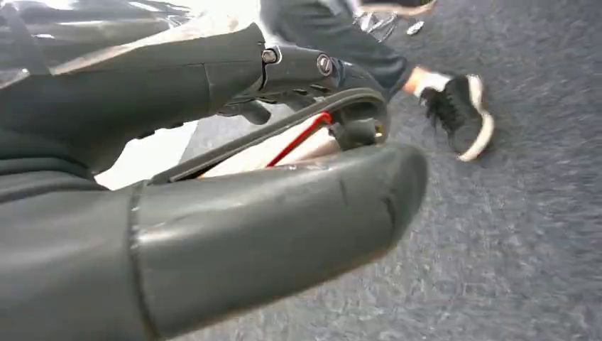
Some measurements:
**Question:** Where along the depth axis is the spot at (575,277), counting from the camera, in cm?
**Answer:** Roughly 47.9 centimeters

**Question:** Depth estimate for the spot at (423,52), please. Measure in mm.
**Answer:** Roughly 951 millimeters

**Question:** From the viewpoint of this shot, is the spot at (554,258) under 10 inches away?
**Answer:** Nope

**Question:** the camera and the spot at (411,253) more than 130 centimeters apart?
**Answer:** Nope

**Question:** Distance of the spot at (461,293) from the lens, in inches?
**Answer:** Roughly 22.0 inches

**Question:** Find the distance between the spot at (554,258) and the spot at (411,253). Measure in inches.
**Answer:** Roughly 9.5 inches

